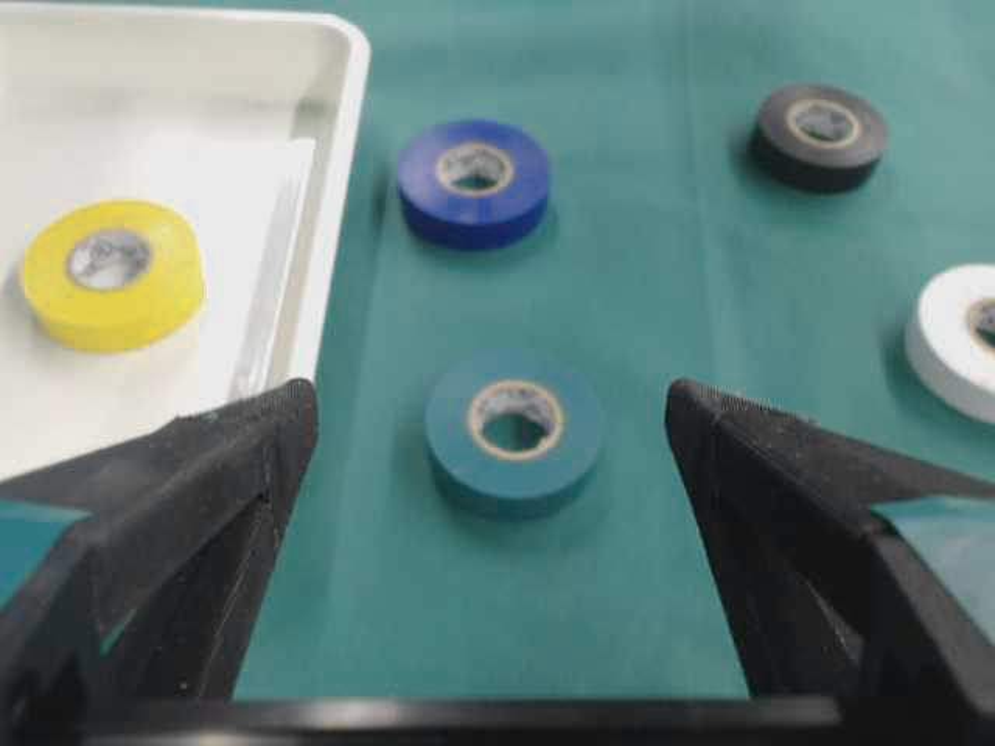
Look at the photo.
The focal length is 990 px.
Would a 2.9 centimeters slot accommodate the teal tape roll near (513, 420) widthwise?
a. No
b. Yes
a
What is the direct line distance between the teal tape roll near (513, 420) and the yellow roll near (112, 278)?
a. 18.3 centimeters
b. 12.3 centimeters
a
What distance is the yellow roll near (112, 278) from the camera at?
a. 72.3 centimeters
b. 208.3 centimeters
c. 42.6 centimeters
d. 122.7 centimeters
c
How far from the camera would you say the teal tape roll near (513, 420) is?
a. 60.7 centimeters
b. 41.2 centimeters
b
